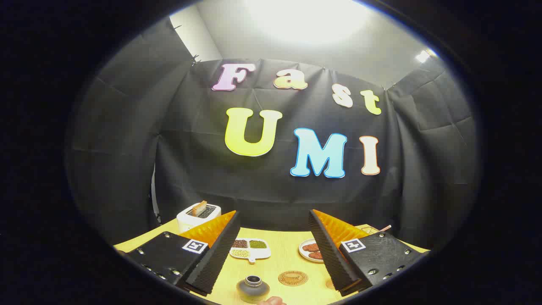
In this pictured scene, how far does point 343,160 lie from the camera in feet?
2.455

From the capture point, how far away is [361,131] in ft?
2.558

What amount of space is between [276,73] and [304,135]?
1.788 feet

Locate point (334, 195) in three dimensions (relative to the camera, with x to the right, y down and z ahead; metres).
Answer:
(0.338, 0.245, 0.724)

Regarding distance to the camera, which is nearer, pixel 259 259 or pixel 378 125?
pixel 259 259

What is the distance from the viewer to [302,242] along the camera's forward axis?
1.600 ft

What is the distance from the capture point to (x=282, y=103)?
0.765m

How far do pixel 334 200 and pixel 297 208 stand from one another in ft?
0.735

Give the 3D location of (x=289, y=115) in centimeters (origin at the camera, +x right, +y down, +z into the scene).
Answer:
(7.7, -27.8, 75.8)

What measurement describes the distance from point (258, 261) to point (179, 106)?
3.513 ft

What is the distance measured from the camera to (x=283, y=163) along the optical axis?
0.724 metres

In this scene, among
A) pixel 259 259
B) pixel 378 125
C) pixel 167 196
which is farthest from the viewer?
pixel 378 125

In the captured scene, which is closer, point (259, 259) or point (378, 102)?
point (259, 259)

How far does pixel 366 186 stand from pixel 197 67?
63.03 inches

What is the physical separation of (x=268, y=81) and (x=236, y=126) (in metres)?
0.414

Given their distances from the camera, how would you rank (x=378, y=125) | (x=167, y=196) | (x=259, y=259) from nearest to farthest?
(x=259, y=259), (x=167, y=196), (x=378, y=125)

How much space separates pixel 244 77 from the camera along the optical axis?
0.772 m

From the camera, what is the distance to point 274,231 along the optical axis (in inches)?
25.02

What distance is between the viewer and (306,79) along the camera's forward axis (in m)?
0.802

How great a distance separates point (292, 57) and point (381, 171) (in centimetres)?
119.9

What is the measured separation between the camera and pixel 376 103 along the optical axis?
2.692 ft

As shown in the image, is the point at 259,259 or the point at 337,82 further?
the point at 337,82

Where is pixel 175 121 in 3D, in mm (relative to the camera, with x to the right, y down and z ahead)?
(-656, -269, 701)
